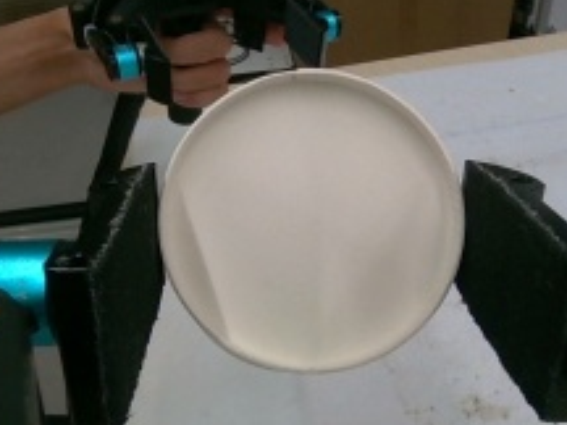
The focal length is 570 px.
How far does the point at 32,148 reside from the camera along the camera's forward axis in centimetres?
188.8

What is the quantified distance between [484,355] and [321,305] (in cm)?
22.2

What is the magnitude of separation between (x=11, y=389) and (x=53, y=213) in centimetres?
158.7

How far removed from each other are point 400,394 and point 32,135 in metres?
1.956

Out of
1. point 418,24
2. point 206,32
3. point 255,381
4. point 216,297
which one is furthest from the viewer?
point 418,24

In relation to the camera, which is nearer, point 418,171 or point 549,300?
point 549,300

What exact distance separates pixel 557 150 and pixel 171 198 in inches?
16.55

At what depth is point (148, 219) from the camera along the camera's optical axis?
10.1 cm

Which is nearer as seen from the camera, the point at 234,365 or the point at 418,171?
the point at 418,171

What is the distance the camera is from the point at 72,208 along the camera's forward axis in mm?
1539

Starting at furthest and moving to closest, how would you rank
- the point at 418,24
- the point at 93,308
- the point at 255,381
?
the point at 418,24 > the point at 255,381 > the point at 93,308

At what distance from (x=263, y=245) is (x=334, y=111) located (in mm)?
27

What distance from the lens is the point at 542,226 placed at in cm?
8.5

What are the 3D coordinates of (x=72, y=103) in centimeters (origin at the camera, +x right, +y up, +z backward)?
(-80.3, 41.3, -215.7)

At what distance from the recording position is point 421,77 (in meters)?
0.585

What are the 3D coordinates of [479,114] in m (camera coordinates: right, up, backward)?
(0.171, 0.086, -0.512)

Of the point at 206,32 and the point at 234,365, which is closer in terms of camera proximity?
the point at 234,365

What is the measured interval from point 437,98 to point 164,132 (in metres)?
0.257

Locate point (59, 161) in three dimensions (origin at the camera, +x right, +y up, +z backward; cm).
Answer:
(-71.2, 16.1, -179.1)

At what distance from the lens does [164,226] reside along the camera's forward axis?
0.101m

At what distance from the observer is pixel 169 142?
51.5 cm

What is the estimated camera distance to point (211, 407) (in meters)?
0.281

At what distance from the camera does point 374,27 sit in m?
1.978
